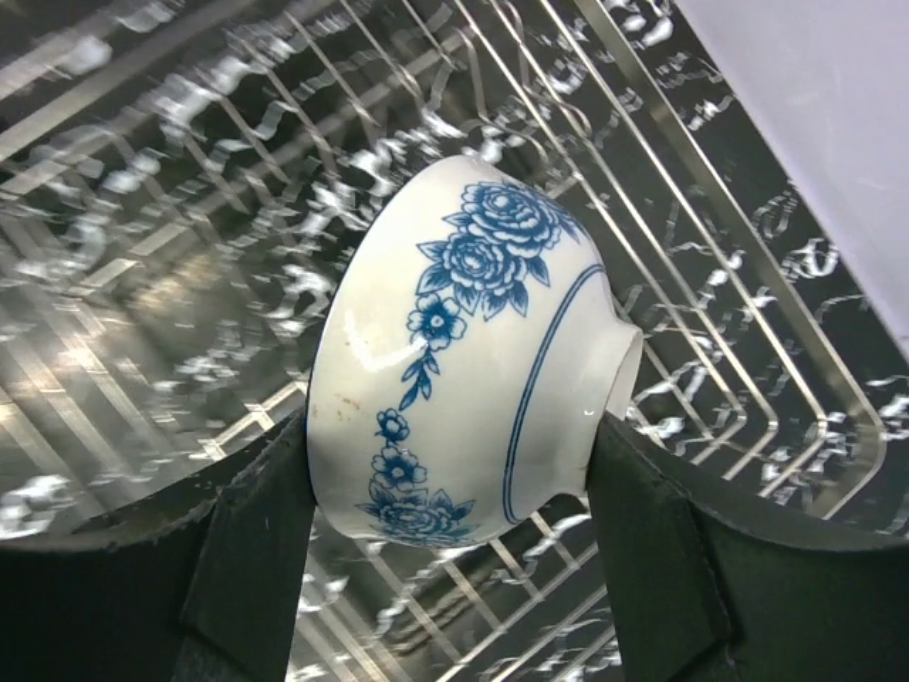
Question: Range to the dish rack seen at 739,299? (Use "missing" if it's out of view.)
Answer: Maybe 39.1 cm.

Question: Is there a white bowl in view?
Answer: yep

